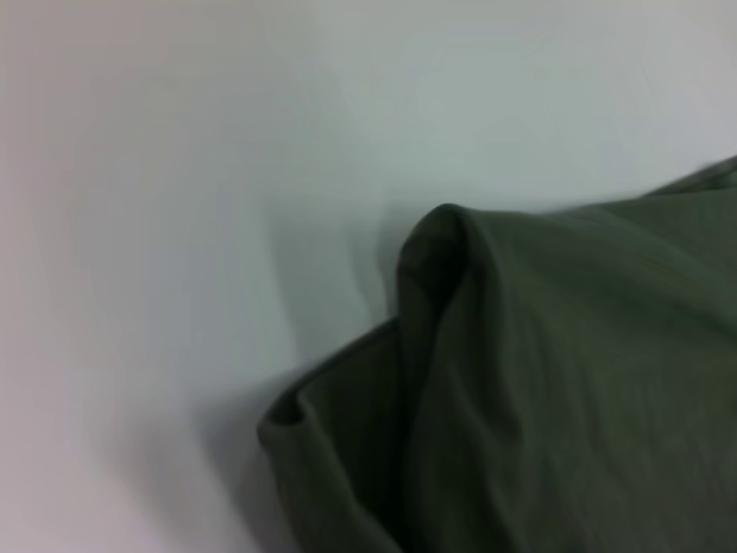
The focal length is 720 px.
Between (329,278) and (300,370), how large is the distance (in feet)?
0.108

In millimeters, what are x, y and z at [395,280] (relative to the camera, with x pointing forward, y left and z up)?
(244, -9, -1)

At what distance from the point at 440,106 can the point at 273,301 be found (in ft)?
0.403

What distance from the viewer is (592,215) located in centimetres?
29.6

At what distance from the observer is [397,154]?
266mm

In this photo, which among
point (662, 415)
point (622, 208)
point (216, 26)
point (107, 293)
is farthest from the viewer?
point (622, 208)

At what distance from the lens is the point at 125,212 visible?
0.637ft

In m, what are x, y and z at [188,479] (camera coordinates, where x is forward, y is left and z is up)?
(0.180, 0.045, -0.050)

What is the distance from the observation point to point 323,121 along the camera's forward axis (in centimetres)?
24.9

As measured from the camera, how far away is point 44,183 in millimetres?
184

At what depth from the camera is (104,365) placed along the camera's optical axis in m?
0.177

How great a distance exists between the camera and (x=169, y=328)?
0.624ft

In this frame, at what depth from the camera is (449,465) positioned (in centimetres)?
19.9

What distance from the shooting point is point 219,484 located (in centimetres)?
18.4

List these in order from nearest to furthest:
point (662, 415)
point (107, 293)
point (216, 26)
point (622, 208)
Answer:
point (107, 293)
point (216, 26)
point (662, 415)
point (622, 208)

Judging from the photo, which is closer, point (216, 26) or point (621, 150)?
point (216, 26)

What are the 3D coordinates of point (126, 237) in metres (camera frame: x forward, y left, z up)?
(0.192, 0.064, 0.010)

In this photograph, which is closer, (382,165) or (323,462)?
(323,462)

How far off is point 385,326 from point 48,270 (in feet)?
0.332

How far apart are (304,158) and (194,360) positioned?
0.266ft

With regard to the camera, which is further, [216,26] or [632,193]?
[632,193]

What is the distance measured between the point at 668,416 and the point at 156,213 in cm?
20.9

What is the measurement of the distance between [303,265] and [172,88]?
6.5cm
